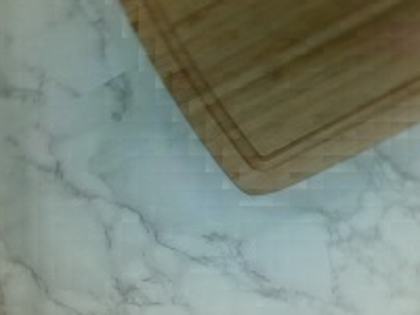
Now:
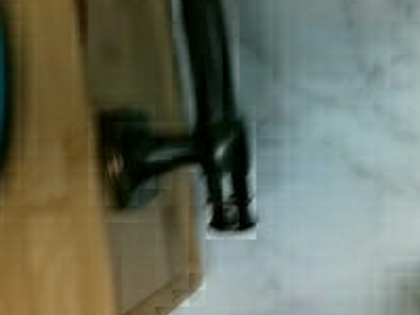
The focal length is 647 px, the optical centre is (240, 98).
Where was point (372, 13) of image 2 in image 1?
[126, 238]
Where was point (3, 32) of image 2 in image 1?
out of view
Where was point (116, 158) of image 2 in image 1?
out of view
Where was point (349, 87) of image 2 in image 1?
[108, 304]
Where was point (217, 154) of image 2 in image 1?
out of view
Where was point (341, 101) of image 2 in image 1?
out of view
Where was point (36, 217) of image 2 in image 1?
out of view
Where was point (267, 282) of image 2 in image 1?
out of view
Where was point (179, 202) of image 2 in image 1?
out of view
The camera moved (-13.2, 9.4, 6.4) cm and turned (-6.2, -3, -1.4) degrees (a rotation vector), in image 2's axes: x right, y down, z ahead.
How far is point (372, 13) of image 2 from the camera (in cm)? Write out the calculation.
Match in image 1: (126, 238)
Lens distortion: small
With the camera's turn undone = (126, 238) rotated by (6.2, 3, 1.4) degrees = (160, 163)
Shift in x = 160 − 372 = -212 px
Pixels from centre = 160 − 240 = -80 px
Depth = (focal length × move right − pixels from centre × move ahead) ÷ shift = (647 × (-13.2) − (-80) × 6.4) ÷ (-212) = (-8540.4 − (-512)) ÷ (-212) = -8028.4 ÷ (-212) = 37.9 cm
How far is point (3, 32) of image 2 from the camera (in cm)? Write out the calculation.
Match in image 1: out of view, so can't triangulate
Depth ≈ 28.8 cm
